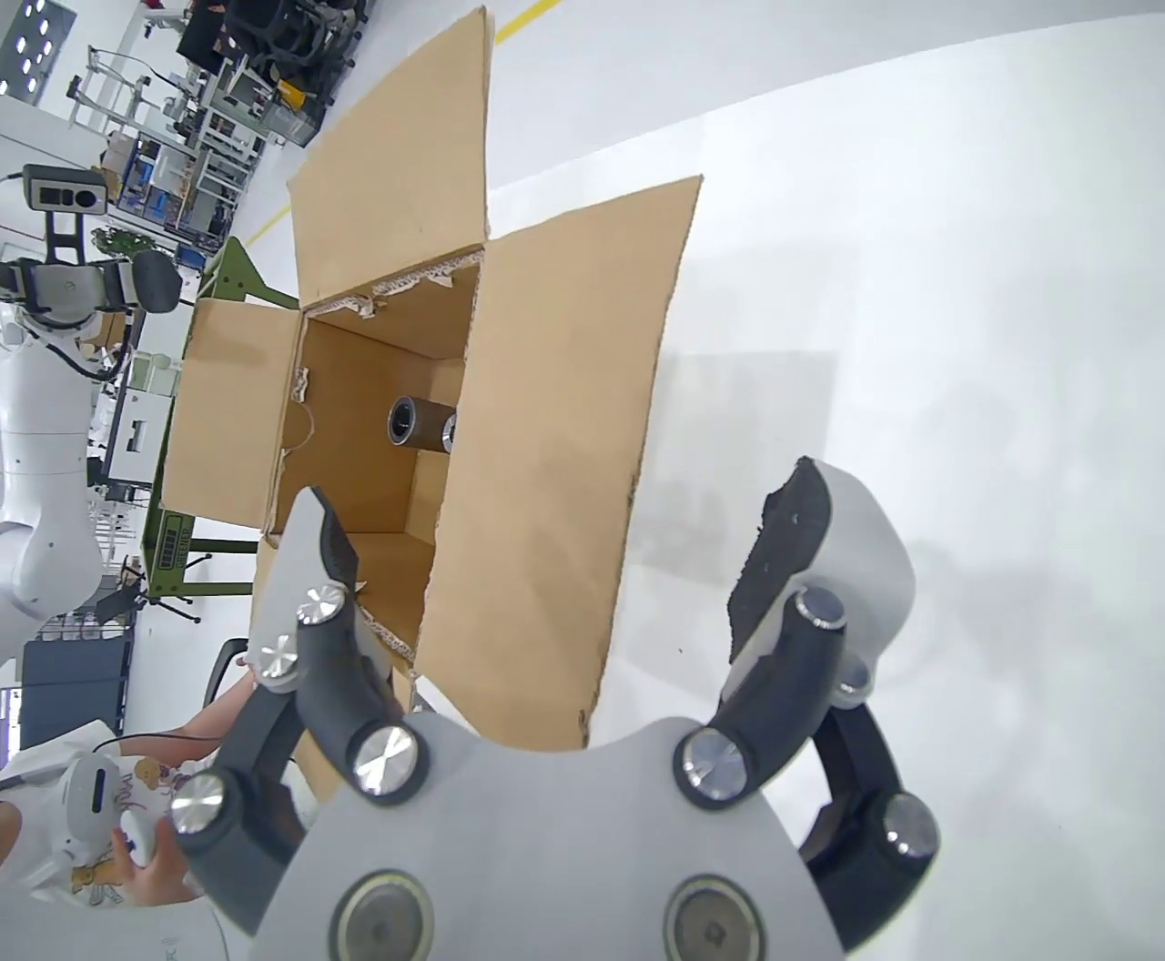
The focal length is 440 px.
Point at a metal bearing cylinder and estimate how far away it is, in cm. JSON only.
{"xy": [419, 421], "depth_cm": 41.8}
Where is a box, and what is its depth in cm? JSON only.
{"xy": [491, 549], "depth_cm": 19.1}
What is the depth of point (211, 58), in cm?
299.6
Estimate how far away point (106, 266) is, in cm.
38.6
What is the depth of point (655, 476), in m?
0.328
